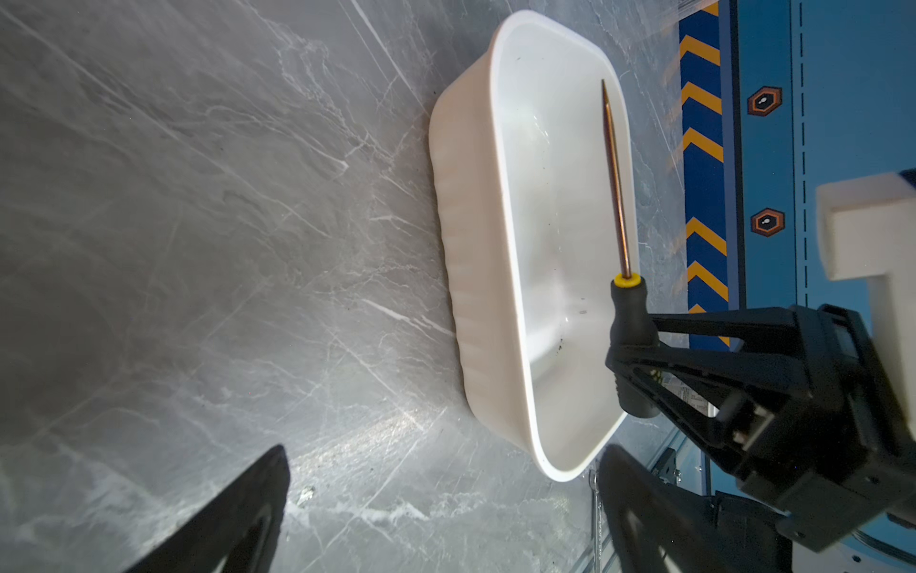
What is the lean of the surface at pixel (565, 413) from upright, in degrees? 7 deg.
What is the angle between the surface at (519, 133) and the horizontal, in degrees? 4 deg.
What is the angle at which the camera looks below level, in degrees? 47 deg.
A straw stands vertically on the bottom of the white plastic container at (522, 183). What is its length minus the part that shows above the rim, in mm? 63 mm.
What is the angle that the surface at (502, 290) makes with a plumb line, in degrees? 11 deg.
